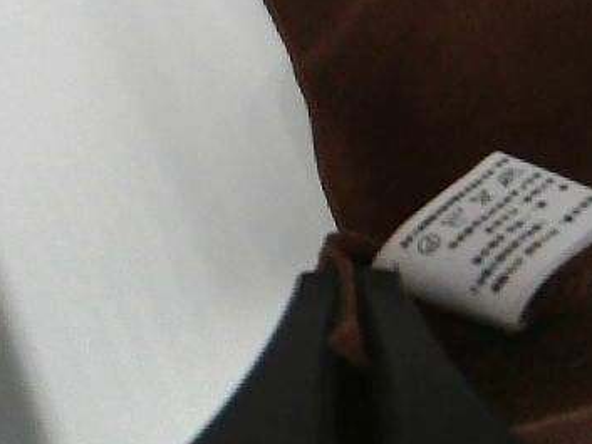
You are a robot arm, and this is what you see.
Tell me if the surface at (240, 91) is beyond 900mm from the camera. No.
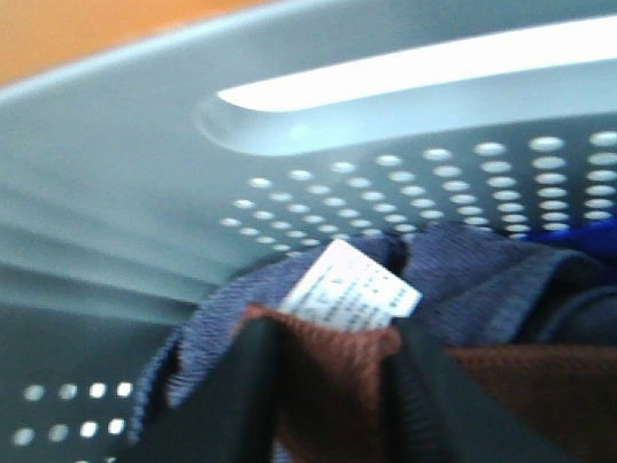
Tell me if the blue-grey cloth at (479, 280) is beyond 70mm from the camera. Yes.
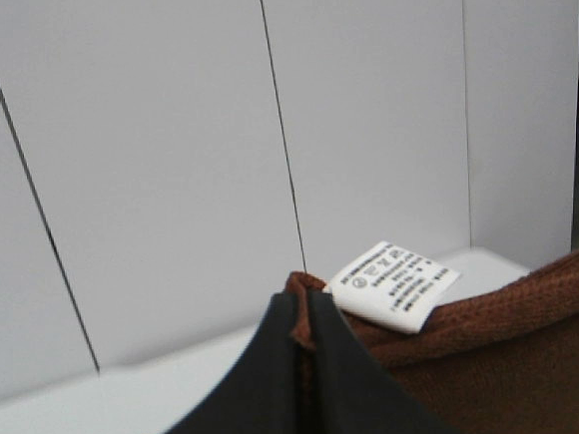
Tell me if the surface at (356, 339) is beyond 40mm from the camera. Yes.
